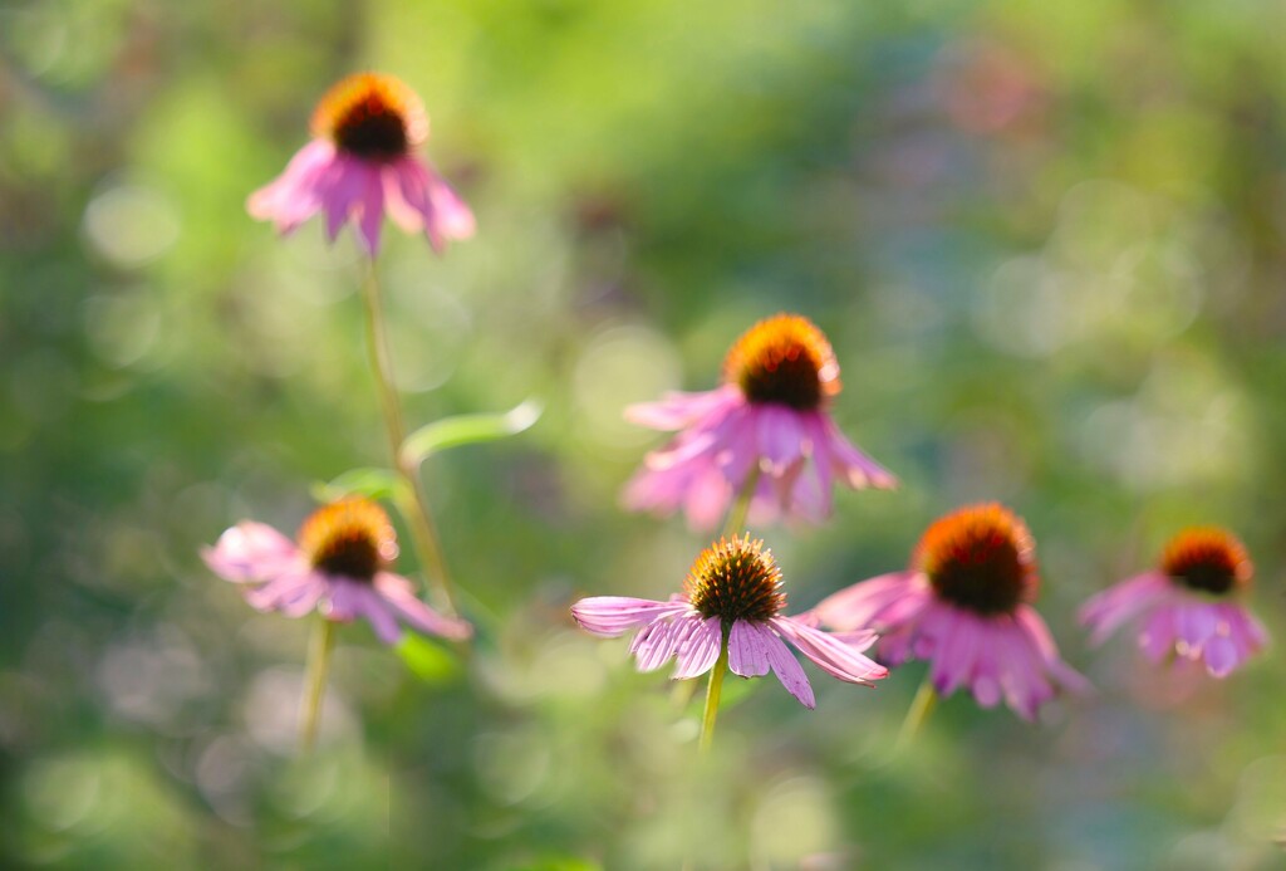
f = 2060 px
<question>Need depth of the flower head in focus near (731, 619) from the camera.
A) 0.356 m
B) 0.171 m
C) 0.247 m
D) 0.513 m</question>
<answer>D)</answer>
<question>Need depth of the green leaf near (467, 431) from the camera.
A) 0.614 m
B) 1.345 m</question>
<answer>A)</answer>
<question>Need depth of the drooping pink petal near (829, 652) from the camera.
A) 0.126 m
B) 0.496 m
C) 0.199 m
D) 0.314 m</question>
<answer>B)</answer>
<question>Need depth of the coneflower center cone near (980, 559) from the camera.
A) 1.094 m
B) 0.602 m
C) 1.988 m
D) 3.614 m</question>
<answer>B)</answer>
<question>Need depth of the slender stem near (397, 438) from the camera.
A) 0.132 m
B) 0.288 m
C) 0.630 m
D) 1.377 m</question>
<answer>C)</answer>
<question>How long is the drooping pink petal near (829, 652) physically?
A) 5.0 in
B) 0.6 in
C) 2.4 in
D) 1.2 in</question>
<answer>D)</answer>
